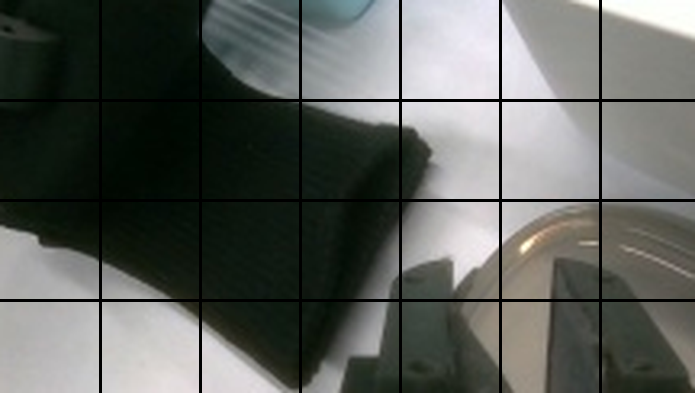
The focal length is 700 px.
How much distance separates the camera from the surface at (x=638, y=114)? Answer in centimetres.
13.5
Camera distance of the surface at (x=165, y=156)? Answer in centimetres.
24.4
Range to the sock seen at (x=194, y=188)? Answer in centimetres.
23.3
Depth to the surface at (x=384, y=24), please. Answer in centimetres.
24.0
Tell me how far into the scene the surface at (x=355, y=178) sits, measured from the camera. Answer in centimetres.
20.0
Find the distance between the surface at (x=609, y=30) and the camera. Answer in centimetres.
11.1
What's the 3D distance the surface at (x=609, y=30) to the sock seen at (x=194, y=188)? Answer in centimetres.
15.4
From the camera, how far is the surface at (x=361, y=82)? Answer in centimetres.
23.3
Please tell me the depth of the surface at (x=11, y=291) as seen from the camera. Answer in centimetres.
27.7
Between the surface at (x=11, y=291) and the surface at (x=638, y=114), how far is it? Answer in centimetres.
23.7
